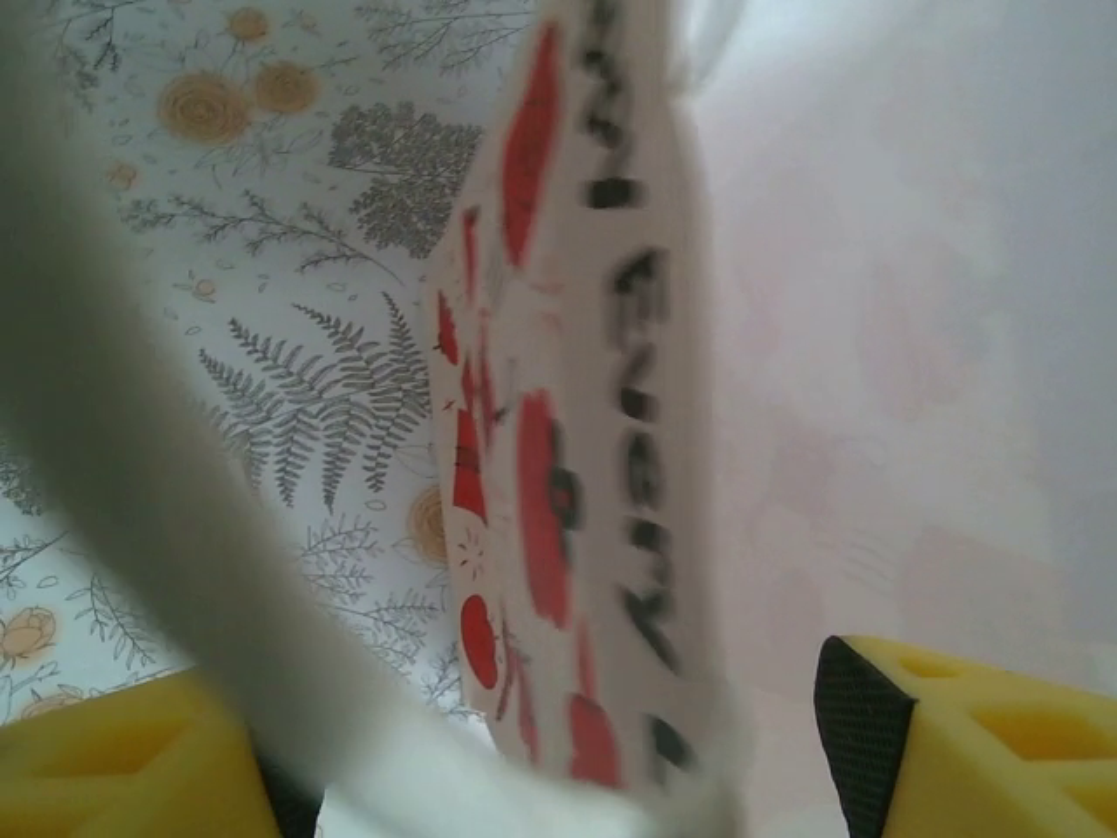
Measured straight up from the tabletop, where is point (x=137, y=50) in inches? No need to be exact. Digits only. 0
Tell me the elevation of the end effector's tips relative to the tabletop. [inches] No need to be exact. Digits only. 10
